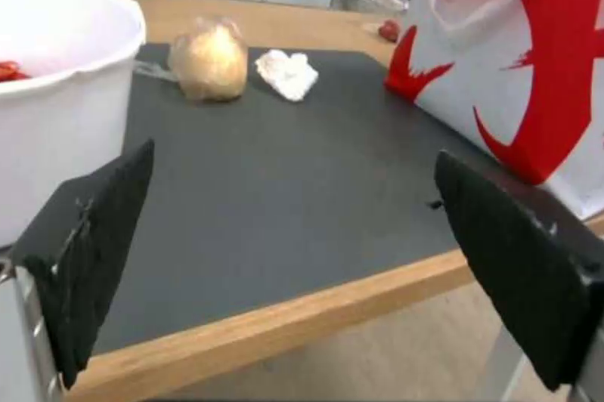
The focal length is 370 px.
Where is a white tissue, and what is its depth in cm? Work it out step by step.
Position in the image: (292, 77)
Edge pixels: (267, 52), (309, 89)
Size in pixels = √((309 − 267)² + (89 − 52)²) = 56 px
True size ≈ 6.9 cm
Depth = focal length × true size ÷ size in pixels = 370 × 6.9 ÷ 56 = 45.6 cm
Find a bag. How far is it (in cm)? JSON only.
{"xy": [511, 51], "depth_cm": 38.4}
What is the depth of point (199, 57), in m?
0.41
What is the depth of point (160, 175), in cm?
31.6
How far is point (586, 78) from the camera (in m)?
0.35
